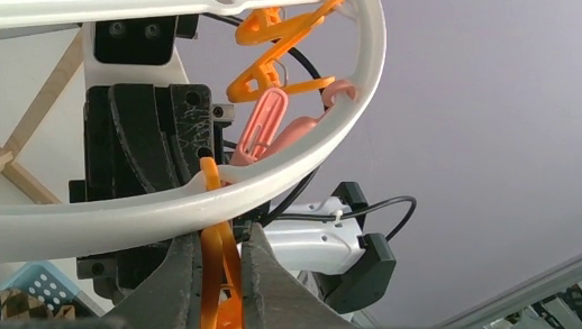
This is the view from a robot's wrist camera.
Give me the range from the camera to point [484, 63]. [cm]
86.7 cm

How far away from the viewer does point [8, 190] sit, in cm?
63.7 cm

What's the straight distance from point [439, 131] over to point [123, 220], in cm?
87.0 cm

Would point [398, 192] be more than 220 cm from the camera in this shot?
no

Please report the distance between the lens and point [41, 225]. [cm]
10.6 cm

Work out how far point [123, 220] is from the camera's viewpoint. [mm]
117 mm

